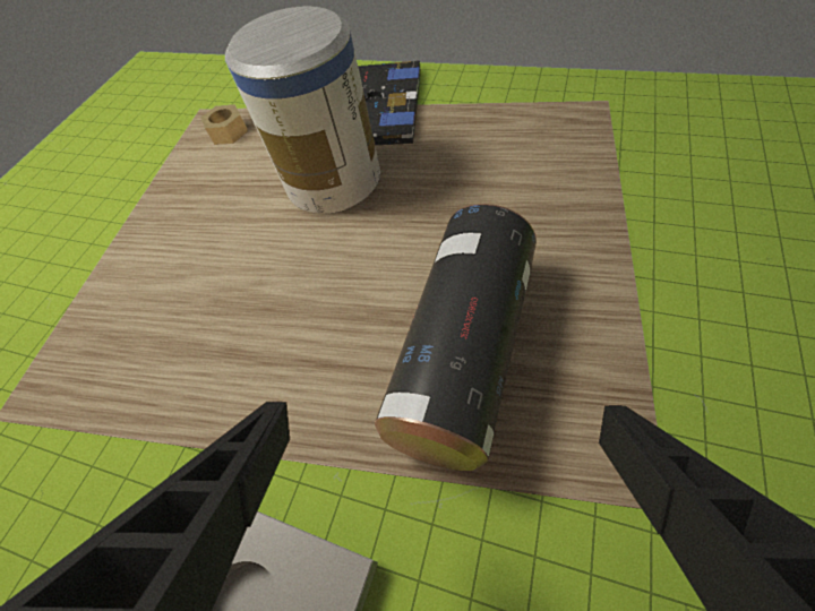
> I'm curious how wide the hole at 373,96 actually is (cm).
1.8
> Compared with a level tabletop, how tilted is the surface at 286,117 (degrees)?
90
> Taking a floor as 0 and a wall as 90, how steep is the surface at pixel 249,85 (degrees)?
89
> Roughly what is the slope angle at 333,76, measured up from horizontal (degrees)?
90
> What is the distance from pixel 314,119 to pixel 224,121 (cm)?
16.5
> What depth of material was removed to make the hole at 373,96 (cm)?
0.5
